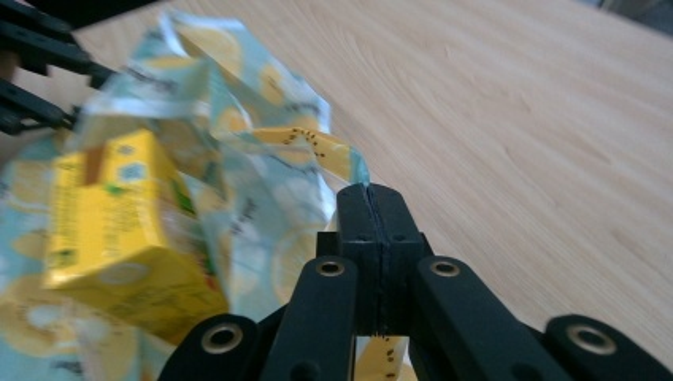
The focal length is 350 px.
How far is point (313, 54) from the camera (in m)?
0.362
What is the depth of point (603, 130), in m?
0.280
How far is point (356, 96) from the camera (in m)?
0.322
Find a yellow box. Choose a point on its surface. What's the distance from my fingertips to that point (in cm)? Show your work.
Where the fingertips would meet: pixel (363, 210), depth ~ 11.2 cm
Yellow box: pixel (127, 261), depth ~ 12.1 cm
Forward = object depth - fingertip depth = 12.1 - 11.2 = 0.9 cm
Right of the fingertips ~ -8.2 cm
Down from the fingertips ~ 1.9 cm
Total distance = sqrt(forward**2 + right**2 + down**2) = sqrt(0.9**2 + (-8.2)**2 + 1.9**2) = 8.5 cm
